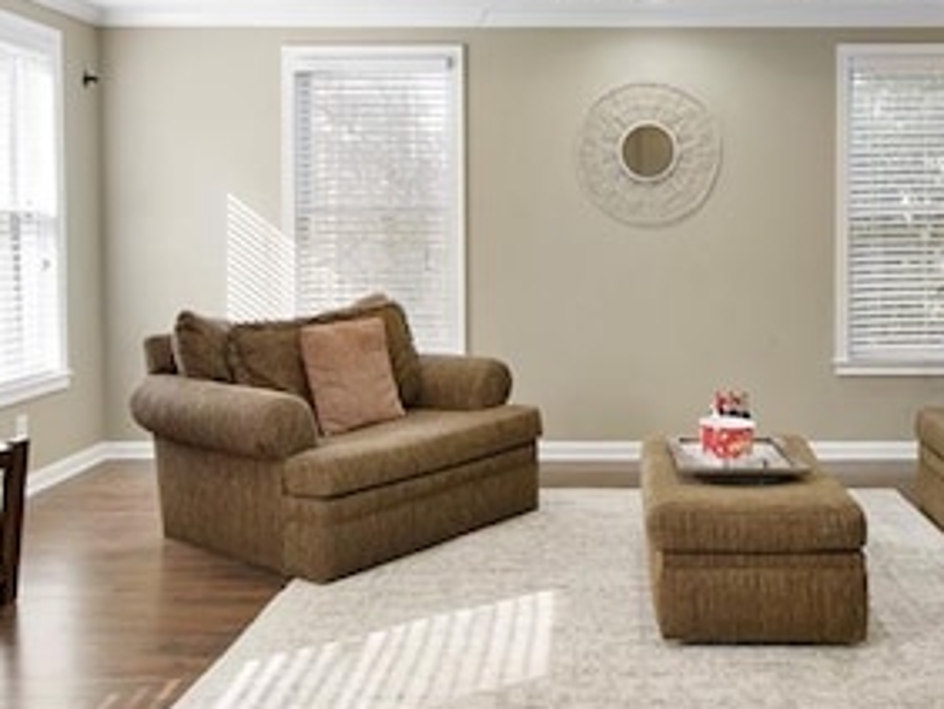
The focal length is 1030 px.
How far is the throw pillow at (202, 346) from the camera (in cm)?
412.1
